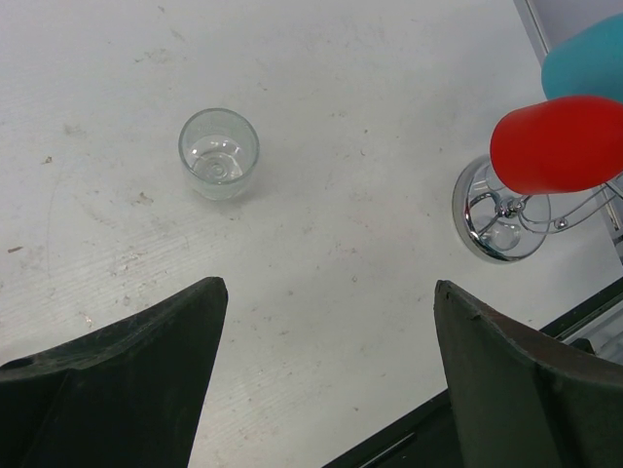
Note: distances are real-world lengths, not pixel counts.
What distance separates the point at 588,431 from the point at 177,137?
476mm

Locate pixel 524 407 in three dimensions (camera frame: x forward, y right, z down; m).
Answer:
(0.072, 0.038, 0.031)

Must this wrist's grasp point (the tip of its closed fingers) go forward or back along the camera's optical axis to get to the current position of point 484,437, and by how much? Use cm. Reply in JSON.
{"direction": "back", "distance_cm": 5.6}

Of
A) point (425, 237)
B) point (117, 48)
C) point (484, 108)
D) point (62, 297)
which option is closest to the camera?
point (62, 297)

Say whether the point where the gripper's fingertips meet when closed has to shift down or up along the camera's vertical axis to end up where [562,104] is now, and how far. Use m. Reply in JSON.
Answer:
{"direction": "up", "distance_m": 0.115}

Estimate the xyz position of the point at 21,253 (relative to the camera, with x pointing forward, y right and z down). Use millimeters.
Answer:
(427, -280, 19)

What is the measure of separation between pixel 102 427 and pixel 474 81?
0.616m

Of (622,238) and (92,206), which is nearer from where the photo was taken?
(92,206)

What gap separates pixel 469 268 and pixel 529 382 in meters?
0.502

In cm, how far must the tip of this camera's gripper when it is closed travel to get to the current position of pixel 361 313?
36.3

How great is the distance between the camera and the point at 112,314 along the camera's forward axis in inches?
17.31

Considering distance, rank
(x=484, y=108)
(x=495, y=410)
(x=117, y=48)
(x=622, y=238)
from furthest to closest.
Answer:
(x=622, y=238), (x=484, y=108), (x=117, y=48), (x=495, y=410)

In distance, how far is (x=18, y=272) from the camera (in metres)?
0.425

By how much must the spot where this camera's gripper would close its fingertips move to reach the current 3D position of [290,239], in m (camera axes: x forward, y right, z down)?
(0.341, -0.029, -0.012)

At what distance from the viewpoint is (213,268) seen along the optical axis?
1.533ft

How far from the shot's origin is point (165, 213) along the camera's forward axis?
46.2 centimetres

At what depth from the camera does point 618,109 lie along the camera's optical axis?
10.69 inches

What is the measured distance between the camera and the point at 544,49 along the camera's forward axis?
621 millimetres

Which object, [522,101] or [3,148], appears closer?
[3,148]

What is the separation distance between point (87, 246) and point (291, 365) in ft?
0.810

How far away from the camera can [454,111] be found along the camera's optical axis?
0.561 metres

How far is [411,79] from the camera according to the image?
0.550m

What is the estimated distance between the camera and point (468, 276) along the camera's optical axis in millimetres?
539

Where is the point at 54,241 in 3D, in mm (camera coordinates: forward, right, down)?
(435, -254, 7)

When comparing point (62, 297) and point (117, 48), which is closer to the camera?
point (62, 297)

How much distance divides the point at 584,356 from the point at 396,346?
447 millimetres

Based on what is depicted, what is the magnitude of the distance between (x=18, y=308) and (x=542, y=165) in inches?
19.28
